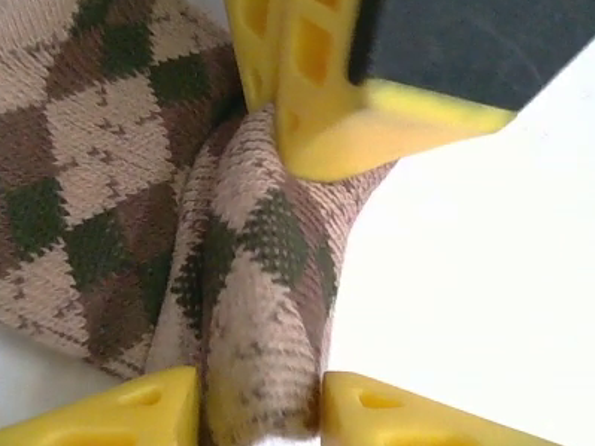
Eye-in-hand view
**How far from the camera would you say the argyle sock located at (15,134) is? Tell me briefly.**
Close to 10.2 centimetres.

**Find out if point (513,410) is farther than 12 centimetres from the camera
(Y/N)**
Y

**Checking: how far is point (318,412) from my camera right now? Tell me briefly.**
Roughly 9.2 centimetres.

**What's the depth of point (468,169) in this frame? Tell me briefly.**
Looks like 17.7 centimetres.

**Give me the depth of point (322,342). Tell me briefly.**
10.0 centimetres.

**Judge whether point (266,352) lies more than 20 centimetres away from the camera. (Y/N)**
N

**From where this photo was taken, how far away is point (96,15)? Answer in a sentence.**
The depth is 11.1 centimetres.

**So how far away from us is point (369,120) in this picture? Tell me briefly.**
Close to 8.7 centimetres.

